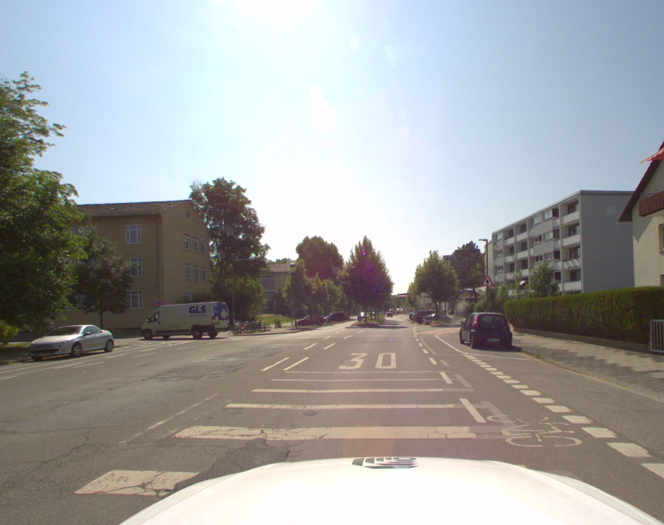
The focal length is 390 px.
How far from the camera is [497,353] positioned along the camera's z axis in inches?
511

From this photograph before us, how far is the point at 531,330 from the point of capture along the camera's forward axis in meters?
20.7

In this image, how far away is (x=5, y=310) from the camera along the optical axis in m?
21.0

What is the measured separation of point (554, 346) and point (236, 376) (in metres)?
11.3

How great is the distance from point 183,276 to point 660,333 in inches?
1880

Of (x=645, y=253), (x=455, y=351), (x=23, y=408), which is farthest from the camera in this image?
(x=645, y=253)

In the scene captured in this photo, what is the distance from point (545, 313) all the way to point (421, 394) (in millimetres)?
13817

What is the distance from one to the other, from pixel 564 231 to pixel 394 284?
22058 mm

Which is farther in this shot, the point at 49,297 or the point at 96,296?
the point at 96,296

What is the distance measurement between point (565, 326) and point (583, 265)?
3101 centimetres

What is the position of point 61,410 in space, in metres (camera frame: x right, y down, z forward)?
(-4.47, 2.47, 6.92)

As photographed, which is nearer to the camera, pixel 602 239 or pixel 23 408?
pixel 23 408

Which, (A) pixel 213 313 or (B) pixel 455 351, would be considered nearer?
(B) pixel 455 351

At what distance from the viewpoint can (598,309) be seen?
12660 mm

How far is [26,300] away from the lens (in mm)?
20572

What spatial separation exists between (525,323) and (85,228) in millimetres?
46764

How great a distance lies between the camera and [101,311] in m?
37.8

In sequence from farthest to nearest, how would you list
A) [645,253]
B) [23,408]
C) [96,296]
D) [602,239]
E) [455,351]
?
[602,239], [96,296], [645,253], [455,351], [23,408]

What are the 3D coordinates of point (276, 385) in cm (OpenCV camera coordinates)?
(-112, 256, 816)

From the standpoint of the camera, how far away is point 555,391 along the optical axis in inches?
255

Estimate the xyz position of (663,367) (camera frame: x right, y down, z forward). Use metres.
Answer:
(7.96, 2.44, 8.29)

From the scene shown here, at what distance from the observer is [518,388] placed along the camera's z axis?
691 centimetres

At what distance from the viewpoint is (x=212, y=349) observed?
60.6 ft
